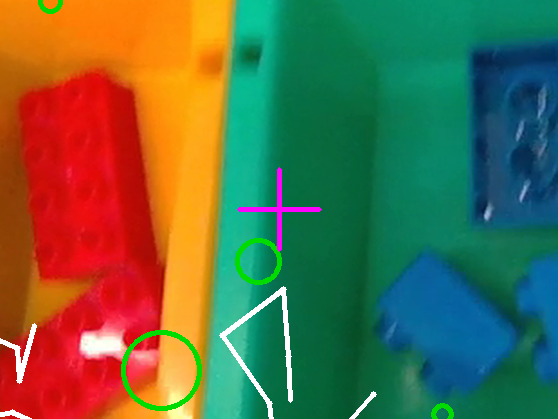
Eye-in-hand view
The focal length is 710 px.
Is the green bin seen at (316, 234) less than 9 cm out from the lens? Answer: No
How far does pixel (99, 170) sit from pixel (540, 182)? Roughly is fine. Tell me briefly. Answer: Around 13 cm.
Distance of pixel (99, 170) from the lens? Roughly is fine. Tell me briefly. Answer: The depth is 23 cm.
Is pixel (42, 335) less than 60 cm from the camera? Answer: Yes
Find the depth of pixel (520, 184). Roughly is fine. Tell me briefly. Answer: Depth: 18 cm.
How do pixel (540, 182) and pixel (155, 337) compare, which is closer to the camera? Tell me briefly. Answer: The closer one is pixel (540, 182).
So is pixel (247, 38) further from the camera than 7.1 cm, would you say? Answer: Yes
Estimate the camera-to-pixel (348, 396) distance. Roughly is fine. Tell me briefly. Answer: It's 19 cm away.
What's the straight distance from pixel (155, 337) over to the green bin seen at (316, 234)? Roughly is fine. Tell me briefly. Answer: 7 cm or so.
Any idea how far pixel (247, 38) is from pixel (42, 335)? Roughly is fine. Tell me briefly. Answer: Best guess: 13 cm.
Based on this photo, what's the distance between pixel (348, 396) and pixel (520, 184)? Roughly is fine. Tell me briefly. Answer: roughly 7 cm
